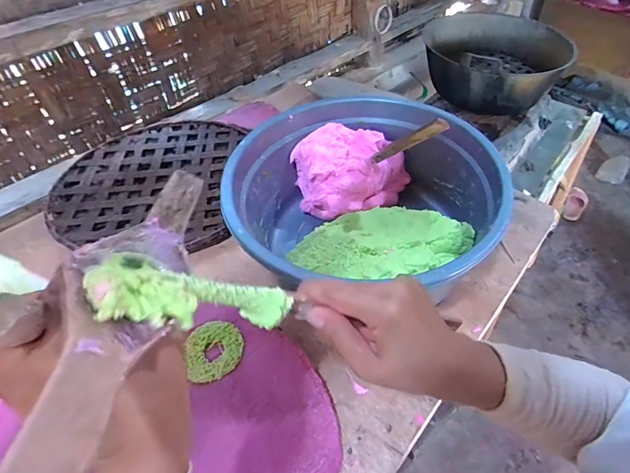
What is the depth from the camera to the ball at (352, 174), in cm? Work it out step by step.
Opposite edges: (289, 160), (404, 160)
True span parallel to the image plane ≈ 21.3 cm
Span in the image = 404 − 289 = 115 px
Focal length ≈ 390 px
Depth = focal length × true span ÷ span in the image = 390 × 21.3 ÷ 115 = 72.2 cm
